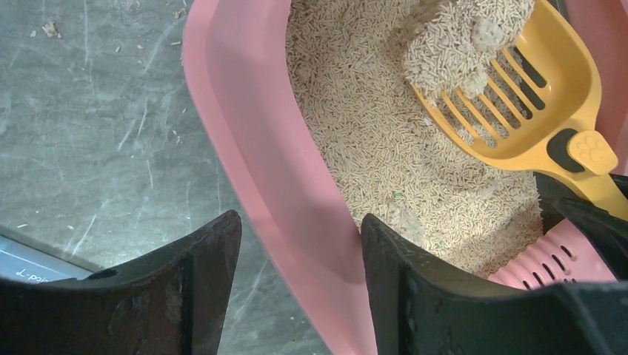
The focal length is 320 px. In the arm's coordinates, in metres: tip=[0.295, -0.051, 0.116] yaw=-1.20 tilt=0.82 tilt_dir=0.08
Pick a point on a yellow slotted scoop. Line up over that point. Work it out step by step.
Yellow slotted scoop: at (550, 44)
Going straight down, the gripper lands at: (265, 186)
Gap right in the picture ≈ 0.177 m
Gap up in the picture ≈ 0.102 m
Picture right, in the arm's axes = (cos(yaw), sin(yaw)) = (cos(-1.20), sin(-1.20)) = (0.362, -0.932)
Picture up, in the arm's axes = (-sin(yaw), cos(yaw)) = (0.932, 0.362)
Move = gap right · picture right + gap up · picture up = 0.177 · (0.362, -0.932) + 0.102 · (0.932, 0.362) = (0.159, -0.128) m
New position = tip + move = (0.295, -0.051) + (0.159, -0.128) = (0.454, -0.179) m
Distance to move = √(0.159² + (-0.128)²) = 0.204 m
Lined up to begin with (within 0.02 m)? 0.204 ≥ 0.02, so no
